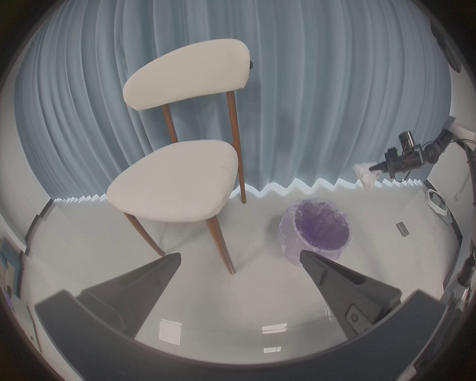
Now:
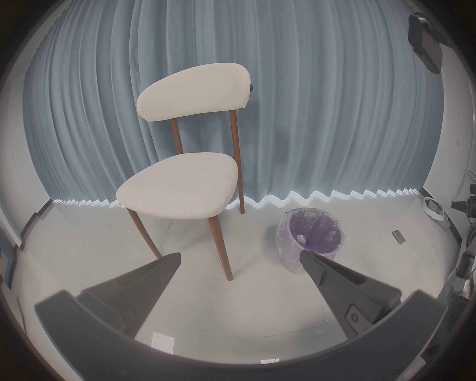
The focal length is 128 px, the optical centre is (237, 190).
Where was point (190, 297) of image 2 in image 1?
[192, 292]
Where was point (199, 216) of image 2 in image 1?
[195, 219]
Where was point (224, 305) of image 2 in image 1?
[227, 299]
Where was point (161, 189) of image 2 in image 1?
[152, 186]
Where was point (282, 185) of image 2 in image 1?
[286, 173]
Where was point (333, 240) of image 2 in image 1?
[339, 237]
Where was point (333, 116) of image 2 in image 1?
[342, 99]
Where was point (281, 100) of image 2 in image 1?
[284, 80]
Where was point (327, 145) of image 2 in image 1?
[334, 131]
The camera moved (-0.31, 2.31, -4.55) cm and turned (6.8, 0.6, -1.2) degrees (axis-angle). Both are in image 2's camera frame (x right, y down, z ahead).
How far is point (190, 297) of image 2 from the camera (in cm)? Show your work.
In image 1: (192, 292)
Lens distortion: too large to triangulate
Estimated depth: about 44.0 cm
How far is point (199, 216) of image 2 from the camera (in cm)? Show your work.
In image 1: (195, 219)
Lens distortion: small
Without the rotation = (195, 219) rotated by (-6.8, -0.6, 1.2) degrees = (191, 235)
Shift in y = 235 - 216 = 19 px
Pixels from centre = 235 - 190 = 45 px
Depth = (focal length * move down - pixels from centre * move ahead) / shift = (128 * 2.31 - 45 * (-4.55)) / 19 = (295.68 - (-204.75)) / 19 = 500.43 / 19 = 26.3 cm
